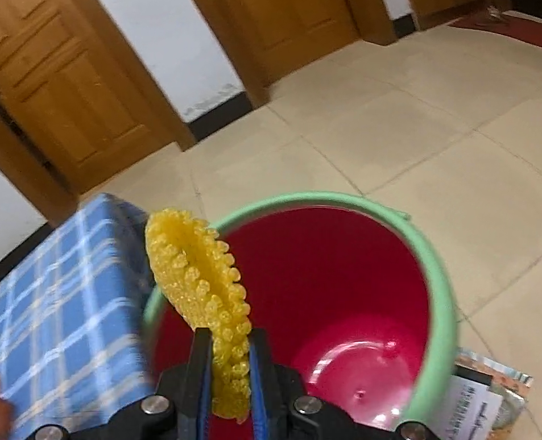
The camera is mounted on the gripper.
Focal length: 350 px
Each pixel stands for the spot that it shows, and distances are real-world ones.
**Q: distance between point <352, 11> and point <214, 141>?**
1.23 m

**Check whether the distance from the camera to point <50, 387> exceeds 0.1 m. True or false?**
true

**How far back from the lens is point <346, 204>?**
0.27 m

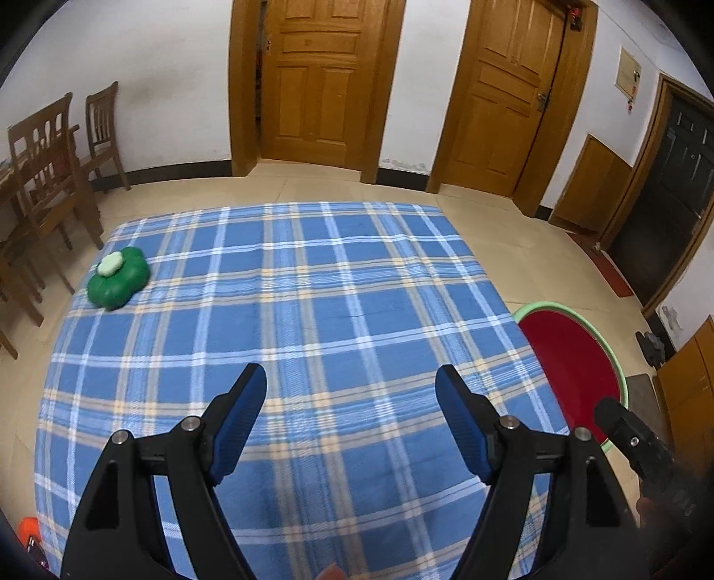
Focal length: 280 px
**Q: distance between point <398, 499> and point <545, 286>?**
1.52 m

**Check whether the distance from the camera to point <457, 503> exceeds 0.073 m. True or false?**
true

**How far back from the lens is point <205, 213>?**
0.36 m

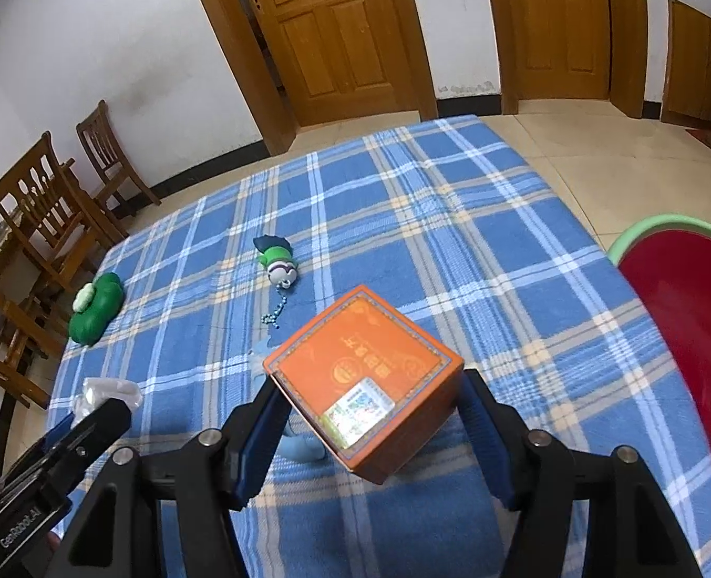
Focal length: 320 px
**Q: distance between point <127, 217> and point <171, 396>?**
2.66 m

**Check whether the distance from the camera to point <308, 503> exceeds 0.2 m. True or false?**
false

**How far back from the lens is point <217, 263>?**
0.27 m

